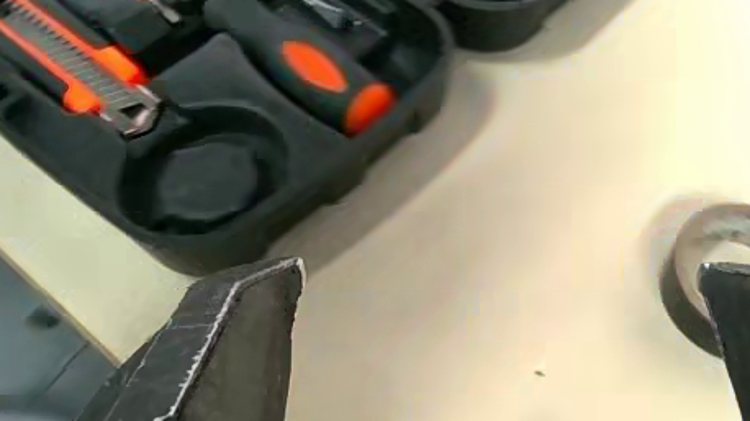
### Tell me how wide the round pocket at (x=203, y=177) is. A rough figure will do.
I'd say 6 centimeters.

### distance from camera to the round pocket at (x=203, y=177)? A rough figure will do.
That's 23 centimeters.

